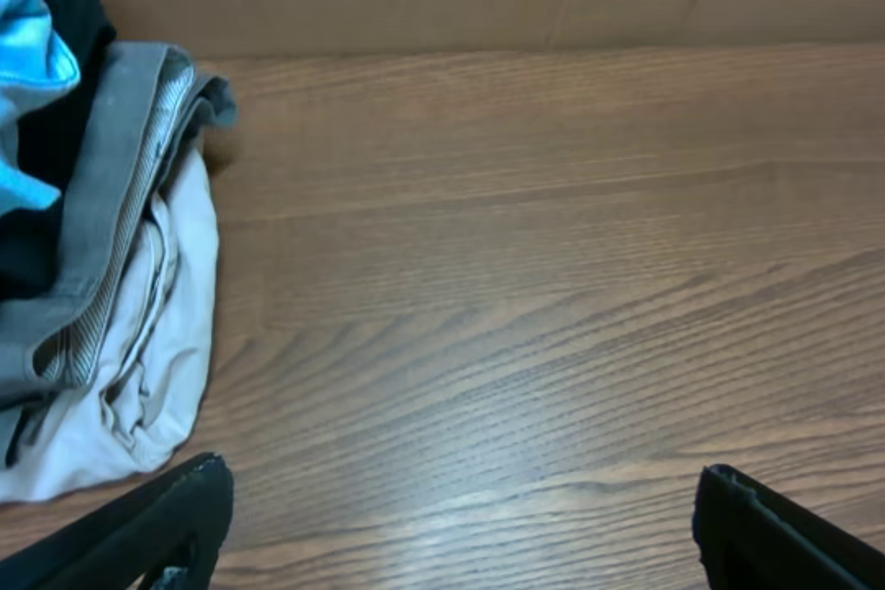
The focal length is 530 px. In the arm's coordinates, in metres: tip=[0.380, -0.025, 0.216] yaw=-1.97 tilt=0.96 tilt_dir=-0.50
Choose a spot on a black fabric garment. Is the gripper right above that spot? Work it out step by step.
Black fabric garment: at (15, 245)
Where the gripper would land: (406, 550)
Error right in the image ~ -0.180 m
Error up in the image ~ 0.110 m
Image right, in the arm's axes = (cos(yaw), sin(yaw)) = (cos(-1.97), sin(-1.97)) = (-0.389, -0.921)
Image up, in the arm's axes = (-sin(yaw), cos(yaw)) = (0.921, -0.389)
Move = error right * image right + error up * image up = -0.180 * (-0.389, -0.921) + 0.110 * (0.921, -0.389) = (0.171, 0.123) m
Goal = tip + move = (0.380, -0.025) + (0.171, 0.123) = (0.551, 0.098) m
Distance to move = sqrt(0.171**2 + 0.123**2) = 0.211 m
Lined up (within 0.02 m)? 0.211 >= 0.02, so no
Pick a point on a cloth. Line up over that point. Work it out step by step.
Cloth: at (117, 423)
Where the gripper would land: (406, 550)
Error right in the image ~ -0.156 m
Error up in the image ~ 0.056 m
Image right, in the arm's axes = (cos(yaw), sin(yaw)) = (cos(-1.97), sin(-1.97)) = (-0.389, -0.921)
Image up, in the arm's axes = (-sin(yaw), cos(yaw)) = (0.921, -0.389)
Move = error right * image right + error up * image up = -0.156 * (-0.389, -0.921) + 0.056 * (0.921, -0.389) = (0.112, 0.122) m
Goal = tip + move = (0.380, -0.025) + (0.112, 0.122) = (0.492, 0.097) m
Distance to move = sqrt(0.112**2 + 0.122**2) = 0.166 m
Lined up before moving (within 0.02 m)? 0.166 >= 0.02, so no
